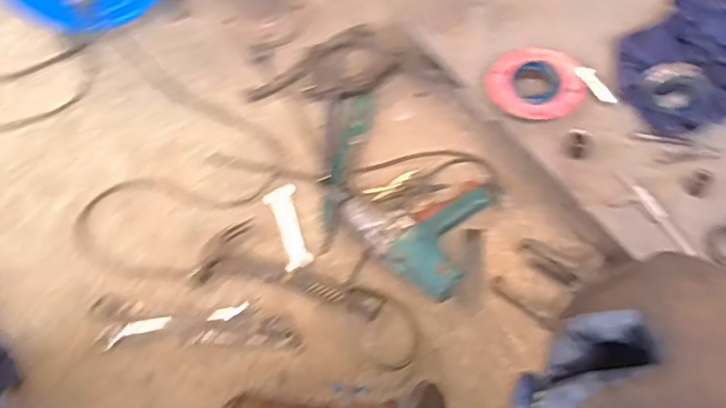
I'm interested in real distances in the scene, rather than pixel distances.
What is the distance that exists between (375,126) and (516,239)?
35.5cm

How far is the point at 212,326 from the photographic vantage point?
962 millimetres

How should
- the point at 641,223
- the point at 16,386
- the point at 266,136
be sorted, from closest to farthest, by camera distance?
1. the point at 641,223
2. the point at 16,386
3. the point at 266,136

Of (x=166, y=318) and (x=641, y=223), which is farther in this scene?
(x=166, y=318)

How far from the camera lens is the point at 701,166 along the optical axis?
87.3 cm

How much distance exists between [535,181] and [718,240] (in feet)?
1.081

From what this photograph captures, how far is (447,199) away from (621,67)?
0.384 metres

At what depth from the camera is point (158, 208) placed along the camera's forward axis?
1.108 m

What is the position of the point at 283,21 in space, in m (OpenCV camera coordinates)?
(-0.156, -0.368, 1.273)

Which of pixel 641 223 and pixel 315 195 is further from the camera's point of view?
pixel 315 195

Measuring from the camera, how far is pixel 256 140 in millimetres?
1144

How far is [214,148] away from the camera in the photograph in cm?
119.4

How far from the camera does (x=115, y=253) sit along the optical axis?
1062 mm

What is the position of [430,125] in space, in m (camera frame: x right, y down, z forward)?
(0.132, -0.149, 1.145)

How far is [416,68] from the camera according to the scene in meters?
1.184

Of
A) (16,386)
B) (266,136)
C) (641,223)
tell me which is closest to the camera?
(641,223)

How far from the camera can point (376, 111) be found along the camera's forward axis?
1.170 m

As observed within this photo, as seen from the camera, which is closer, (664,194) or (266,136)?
(664,194)

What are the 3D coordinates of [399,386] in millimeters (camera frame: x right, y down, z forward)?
(58, 281, 902)

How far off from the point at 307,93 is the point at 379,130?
0.502 ft

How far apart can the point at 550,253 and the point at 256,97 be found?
65.8 cm

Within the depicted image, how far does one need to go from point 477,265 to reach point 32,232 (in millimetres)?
769

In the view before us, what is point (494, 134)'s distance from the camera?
3.586 feet
